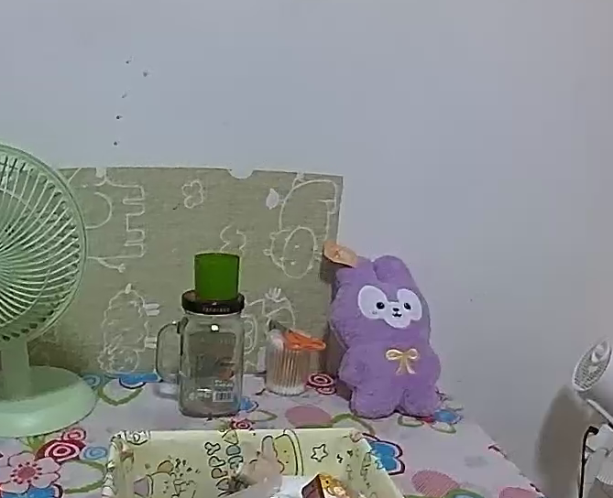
Q1. Distance of the surface at 303,470 from the lens?
[A] 0.081 metres
[B] 0.419 metres
[C] 0.140 metres
[D] 0.242 metres
A1. [B] 0.419 metres

Q2. How far is the surface at 375,360 from me, looking through this camera?
[A] 0.684 metres
[B] 3.268 metres
[C] 1.496 metres
A2. [A] 0.684 metres

Q3. Estimate the distance that separates the surface at 375,360 and the surface at 434,210.
[A] 0.487 metres
[B] 0.260 metres
[C] 0.138 metres
A3. [B] 0.260 metres

Q4. please estimate depth for the surface at 491,201
[A] 3.909 metres
[B] 0.841 metres
[C] 1.813 metres
[D] 8.426 metres
A4. [B] 0.841 metres

Q5. the surface at 213,364 or the surface at 464,5 nearer to camera
[A] the surface at 213,364
[B] the surface at 464,5
A5. [A] the surface at 213,364

Q6. The surface at 464,5 to the surface at 303,470, how far?
[A] 3.063 metres
[B] 1.464 metres
[C] 6.411 metres
[D] 0.700 metres
A6. [D] 0.700 metres

